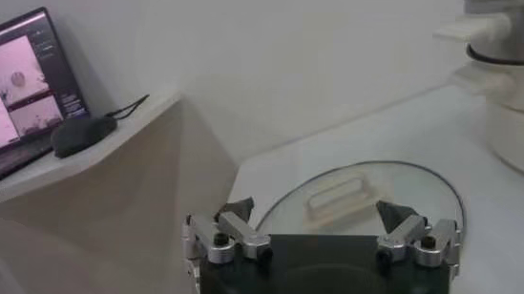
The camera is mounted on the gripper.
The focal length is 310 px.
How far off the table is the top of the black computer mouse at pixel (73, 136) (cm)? Measured up from the table, the highest point of the black computer mouse at pixel (73, 136) is at 24.0 cm.
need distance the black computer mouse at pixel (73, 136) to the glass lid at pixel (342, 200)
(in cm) A straight line from the black computer mouse at pixel (73, 136) to the glass lid at pixel (342, 200) would be 36.8 cm long.
